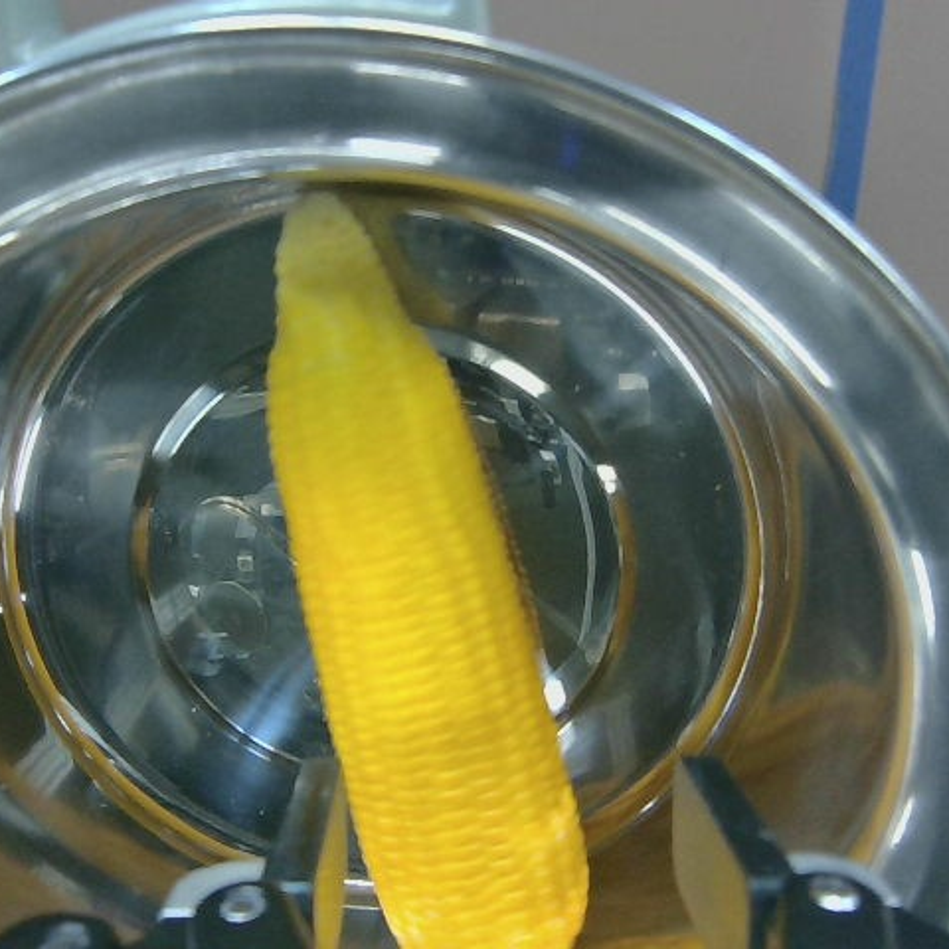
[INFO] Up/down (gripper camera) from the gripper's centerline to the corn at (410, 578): up
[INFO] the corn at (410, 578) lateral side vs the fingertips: left
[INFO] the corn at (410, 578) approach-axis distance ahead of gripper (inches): 1
